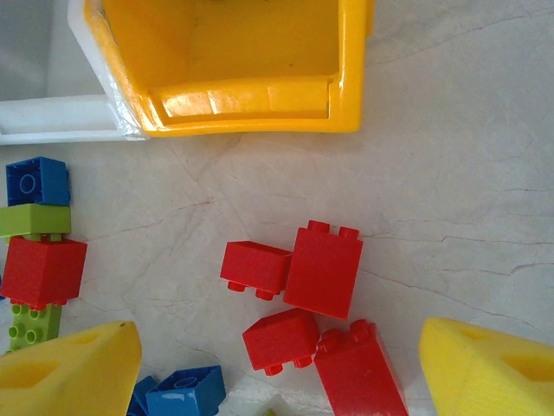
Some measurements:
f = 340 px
What movement along the gripper's own three axes takes its tips to the yellow bin located at (201, 67) in cm? A rough figure will do. Answer: Left: 5 centimetres, up: 6 centimetres and forward: 17 centimetres.
Is the blue brick located at (39, 179) found on the right side of the jaws from the camera's view? Answer: No.
What is the up/down distance the TCP must travel in the tool frame to align with the white bin located at (58, 106) in cm? A rough figure will do. Answer: Up: 4 centimetres.
Compute the lateral displacement of the white bin located at (58, 106) from the center of the fingertips. [cm] A rough figure will do. Answer: Left: 13 centimetres.
How deep is the white bin located at (58, 106) relative to the fingertips, in the gripper's pointing direction in cm? A rough figure will do. Answer: Roughly 13 centimetres.
In the approach direction, what's the distance between the fingertips and the blue brick located at (39, 179) in cm? A rough figure will do. Answer: Roughly 15 centimetres.
